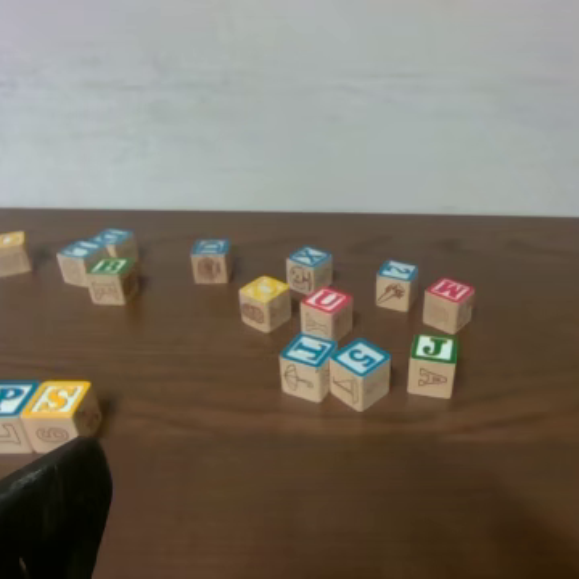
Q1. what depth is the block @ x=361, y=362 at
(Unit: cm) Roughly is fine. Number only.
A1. 34

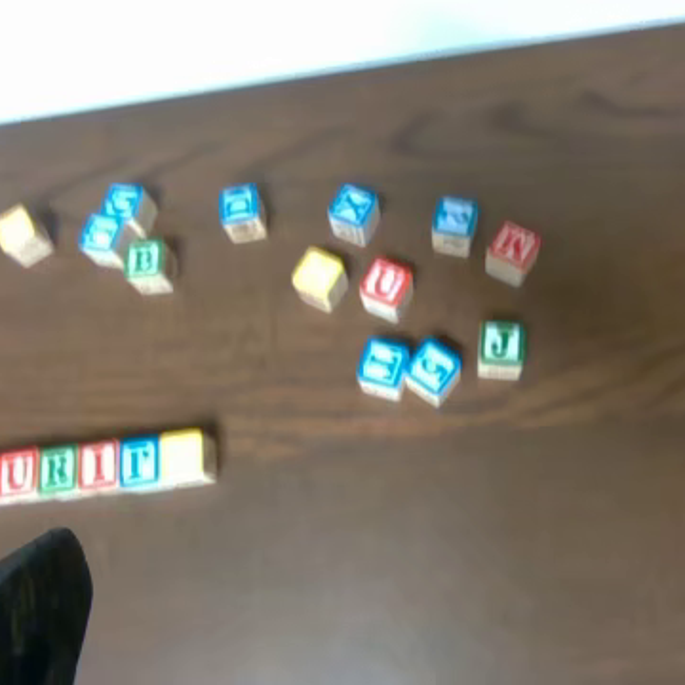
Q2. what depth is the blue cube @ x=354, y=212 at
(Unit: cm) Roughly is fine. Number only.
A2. 48

